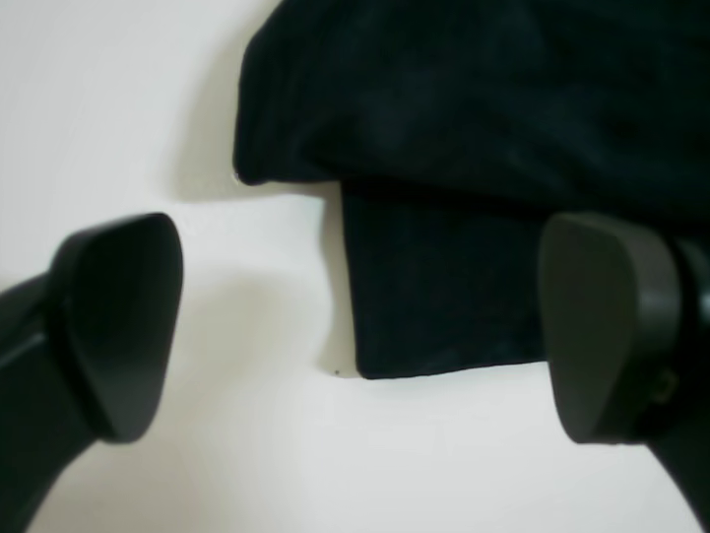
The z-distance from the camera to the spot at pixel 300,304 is 19.5 cm.
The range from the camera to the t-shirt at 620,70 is 17.5 cm.
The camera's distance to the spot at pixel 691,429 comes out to 7.0 cm.
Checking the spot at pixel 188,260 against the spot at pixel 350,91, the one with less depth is the spot at pixel 350,91.
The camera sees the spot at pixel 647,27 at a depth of 17.6 cm.
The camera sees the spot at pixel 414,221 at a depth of 18.5 cm.
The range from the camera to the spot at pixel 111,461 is 20.2 cm.
